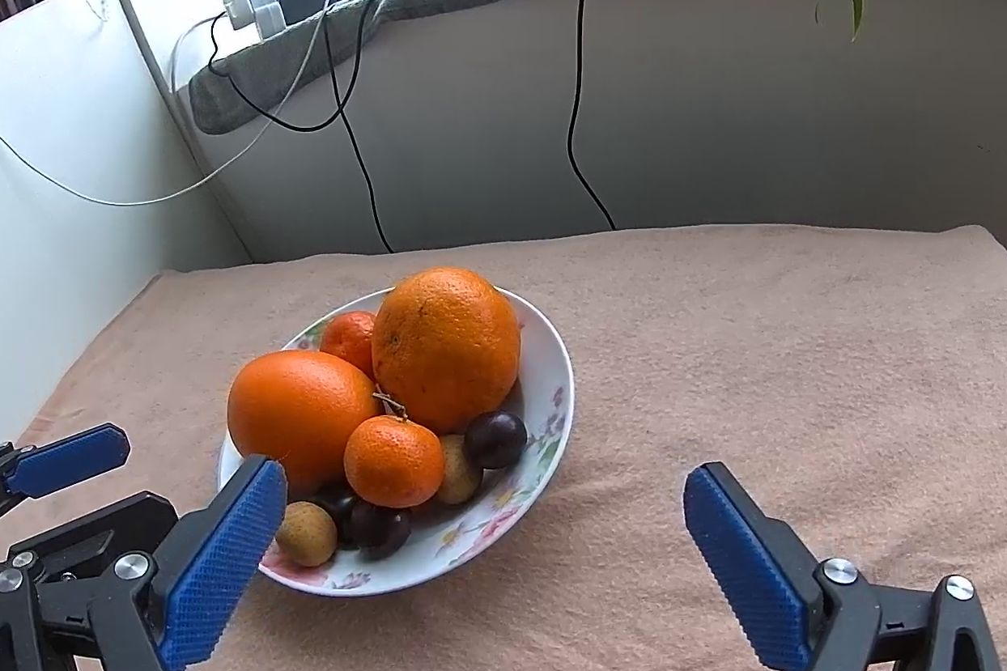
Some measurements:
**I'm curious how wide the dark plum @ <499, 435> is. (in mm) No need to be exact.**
24 millimetres

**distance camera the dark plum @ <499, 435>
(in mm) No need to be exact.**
188 millimetres

